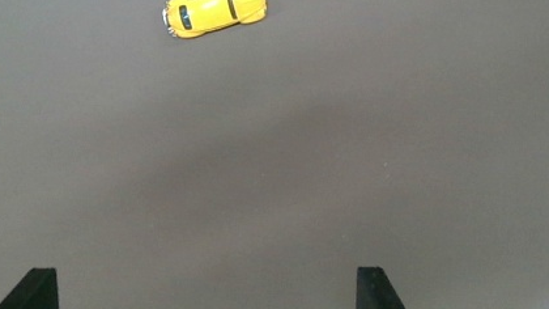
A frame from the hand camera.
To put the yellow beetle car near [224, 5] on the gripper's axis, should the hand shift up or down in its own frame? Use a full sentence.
For pointing at the yellow beetle car near [224, 5], the required vertical shift in the end effector's frame is up.
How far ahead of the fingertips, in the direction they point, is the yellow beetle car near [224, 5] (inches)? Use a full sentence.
To be level with the yellow beetle car near [224, 5], the gripper must still advance 14.6 inches.
